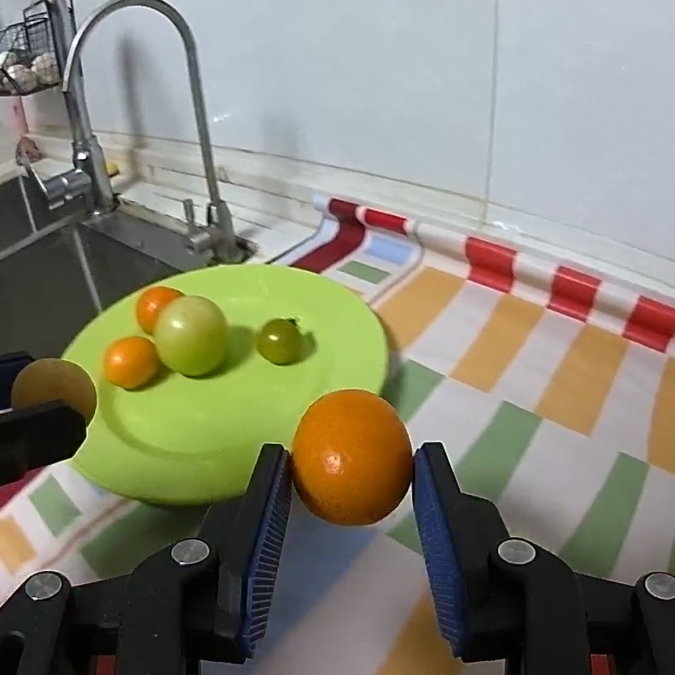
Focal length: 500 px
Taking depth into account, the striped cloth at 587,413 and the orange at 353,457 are 21.9 cm apart.
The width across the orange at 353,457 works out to 2.9 cm.
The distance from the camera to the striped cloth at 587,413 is 27.6 cm.
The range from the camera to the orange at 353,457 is 11.1 cm.
